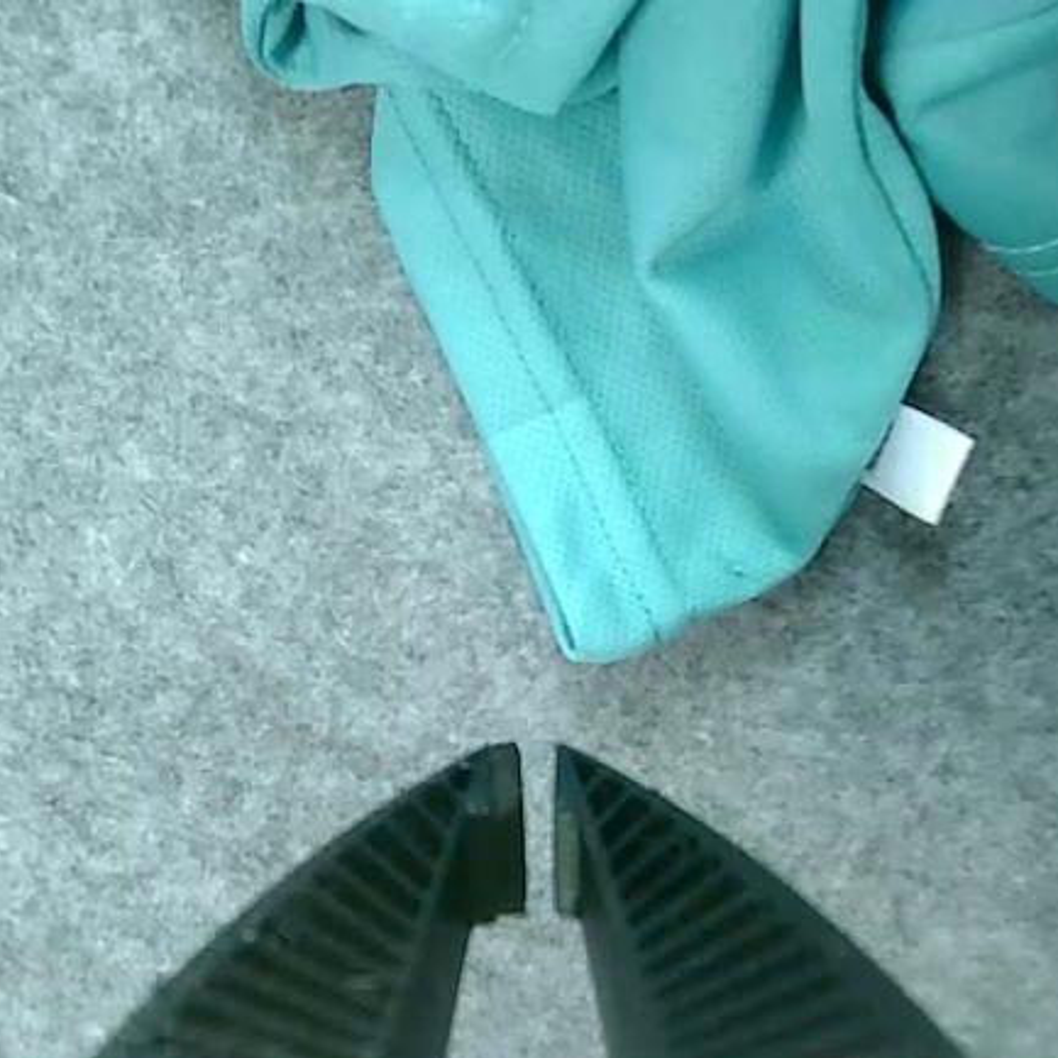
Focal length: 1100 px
Not the length, the width: how wide is the small white label?
1.2 cm.

